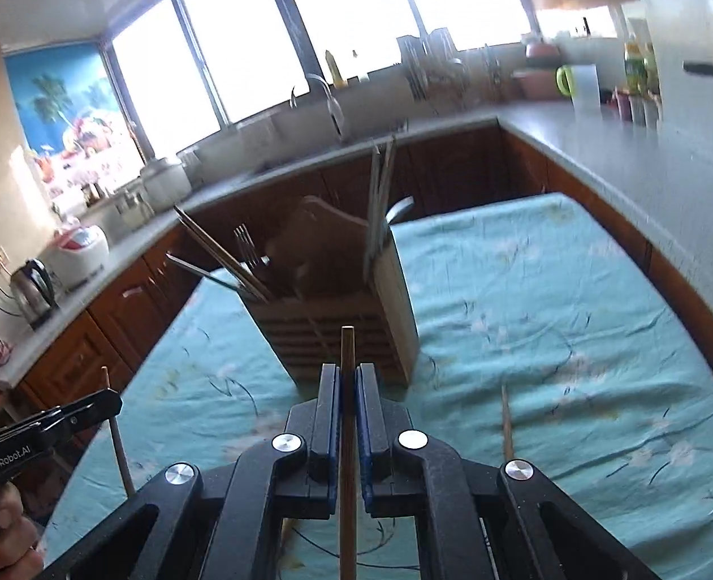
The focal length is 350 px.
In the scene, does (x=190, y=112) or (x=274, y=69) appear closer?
(x=274, y=69)

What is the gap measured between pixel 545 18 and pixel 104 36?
2854mm

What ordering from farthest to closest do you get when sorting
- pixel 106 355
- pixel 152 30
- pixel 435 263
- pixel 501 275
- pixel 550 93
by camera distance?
1. pixel 152 30
2. pixel 550 93
3. pixel 106 355
4. pixel 435 263
5. pixel 501 275

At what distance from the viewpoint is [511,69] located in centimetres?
127.1

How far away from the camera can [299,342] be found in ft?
1.14

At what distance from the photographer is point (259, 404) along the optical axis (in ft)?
1.24

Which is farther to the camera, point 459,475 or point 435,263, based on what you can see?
point 435,263

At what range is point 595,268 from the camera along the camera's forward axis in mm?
374

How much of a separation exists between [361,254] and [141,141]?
2480 millimetres

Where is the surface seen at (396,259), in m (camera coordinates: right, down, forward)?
(0.037, -0.028, 0.321)

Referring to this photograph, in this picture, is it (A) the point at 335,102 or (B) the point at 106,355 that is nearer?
(B) the point at 106,355

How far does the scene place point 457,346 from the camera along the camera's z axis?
0.36 metres

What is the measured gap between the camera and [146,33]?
5.115ft

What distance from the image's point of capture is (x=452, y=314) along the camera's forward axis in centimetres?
40.5

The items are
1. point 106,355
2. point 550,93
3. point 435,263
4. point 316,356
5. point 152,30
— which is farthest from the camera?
point 152,30

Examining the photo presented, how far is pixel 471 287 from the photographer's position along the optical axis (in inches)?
17.07

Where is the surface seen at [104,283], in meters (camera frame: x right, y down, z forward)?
(-0.910, -0.020, 1.022)

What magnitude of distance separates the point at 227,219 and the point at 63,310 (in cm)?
82.8

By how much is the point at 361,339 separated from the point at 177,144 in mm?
2348

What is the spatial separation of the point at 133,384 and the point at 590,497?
626 millimetres

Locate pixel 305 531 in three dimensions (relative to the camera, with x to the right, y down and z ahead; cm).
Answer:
(-4.0, 19.8, 23.5)

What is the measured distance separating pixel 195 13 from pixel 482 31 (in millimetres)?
1736

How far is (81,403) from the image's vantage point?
0.517 feet
